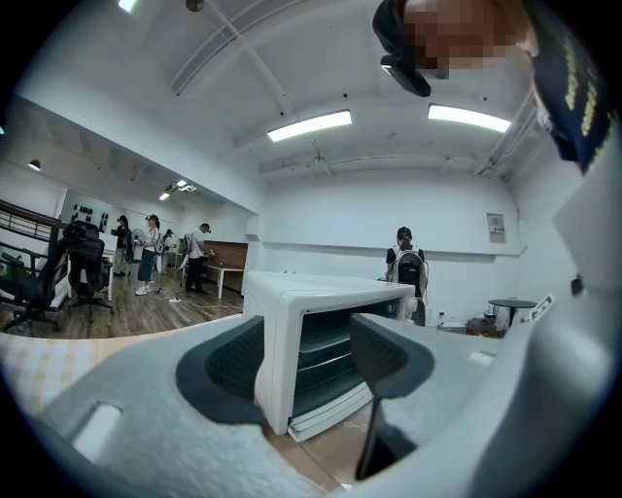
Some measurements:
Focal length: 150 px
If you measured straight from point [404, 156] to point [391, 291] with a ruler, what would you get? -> 2.9 m
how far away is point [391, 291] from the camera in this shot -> 0.3 m
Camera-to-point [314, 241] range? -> 3.0 m
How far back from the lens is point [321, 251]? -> 3.0 m
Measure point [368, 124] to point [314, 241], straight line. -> 2.4 m
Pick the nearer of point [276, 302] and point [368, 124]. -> point [276, 302]
